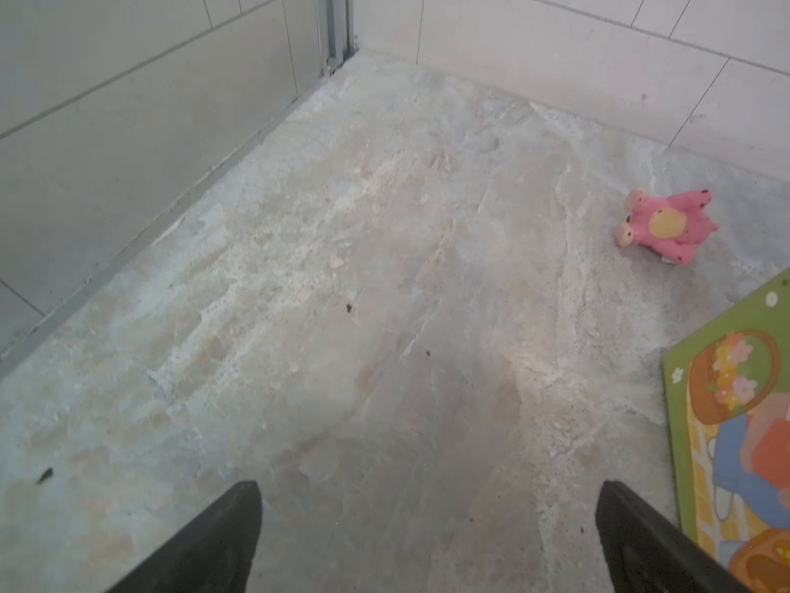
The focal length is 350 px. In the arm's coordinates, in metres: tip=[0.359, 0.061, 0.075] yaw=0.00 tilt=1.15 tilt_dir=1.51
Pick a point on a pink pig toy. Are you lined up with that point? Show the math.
Pink pig toy: at (669, 225)
Where the gripper would land if lowered vertically: (409, 526)
Offset right in the image: about 0.171 m
Offset up in the image: about 0.163 m
Image right, in the arm's axes = (cos(yaw), sin(yaw)) = (cos(0.00), sin(0.00)) = (1.000, 0.000)
Image up, in the arm's axes = (-sin(yaw), cos(yaw)) = (0.000, 1.000)
Move = offset right * image right + offset up * image up = 0.171 * (1.000, 0.000) + 0.163 * (0.000, 1.000) = (0.171, 0.163) m
New position = tip + move = (0.359, 0.061) + (0.171, 0.163) = (0.530, 0.224) m
Distance to move = sqrt(0.171^2 + 0.163^2) = 0.236 m
Lined up (within 0.02 m)? 0.236 >= 0.02, so no
